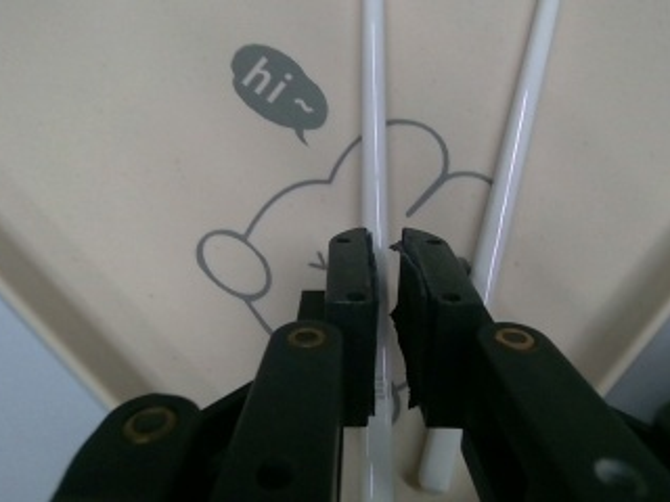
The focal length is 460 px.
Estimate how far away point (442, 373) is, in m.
0.077
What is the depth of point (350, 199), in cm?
12.3
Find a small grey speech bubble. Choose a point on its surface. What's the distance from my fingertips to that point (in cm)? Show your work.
Where the fingertips would meet: at (380, 277), depth ≈ 11.2 cm
Small grey speech bubble: at (275, 88), depth ≈ 12.8 cm
Ahead = object depth - fingertip depth = 12.8 - 11.2 = 1.6 cm
Right of the fingertips ≈ -2.8 cm
Down from the fingertips ≈ -5.2 cm
Straight-line distance = sqrt(ahead^2 + right^2 + down^2) = sqrt(1.6^2 + (-2.8)^2 + (-5.2)^2) = 6.1 cm
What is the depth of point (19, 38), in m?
0.128
